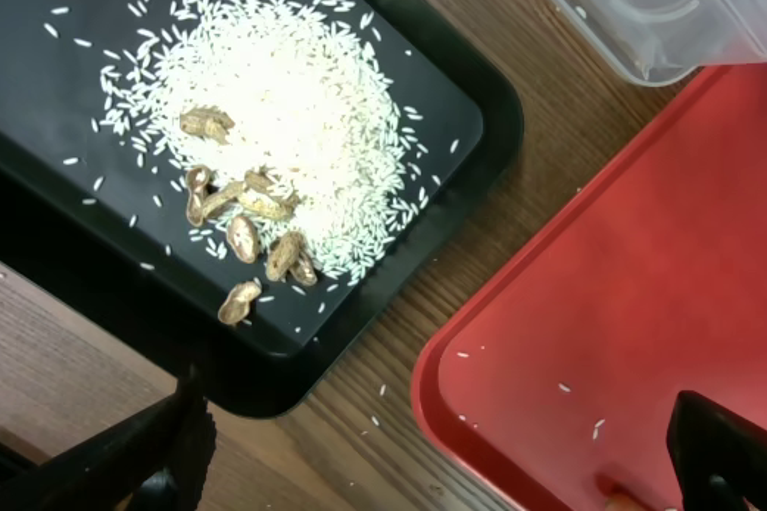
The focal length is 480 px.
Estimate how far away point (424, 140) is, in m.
0.22
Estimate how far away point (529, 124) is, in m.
0.23
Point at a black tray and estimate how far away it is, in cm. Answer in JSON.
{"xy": [72, 246], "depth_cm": 22.0}
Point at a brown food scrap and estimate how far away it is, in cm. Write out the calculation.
Location: (236, 309)
Endpoints: (226, 323), (252, 282)
Size in the image = √((252 − 226)² + (323 − 282)²) = 49 px
Real size ≈ 2.5 cm
Depth = focal length × real size ÷ size in the image = 480 × 2.5 ÷ 49 = 24.5 cm
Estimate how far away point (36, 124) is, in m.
0.21
